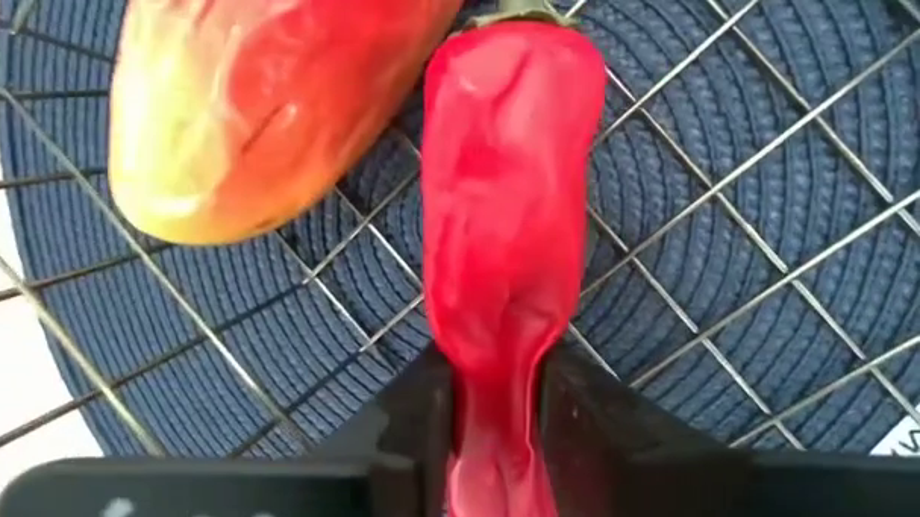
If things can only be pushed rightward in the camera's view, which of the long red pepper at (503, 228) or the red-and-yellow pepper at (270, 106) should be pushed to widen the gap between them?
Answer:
the long red pepper
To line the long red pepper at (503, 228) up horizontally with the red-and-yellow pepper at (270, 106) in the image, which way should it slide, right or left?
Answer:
left
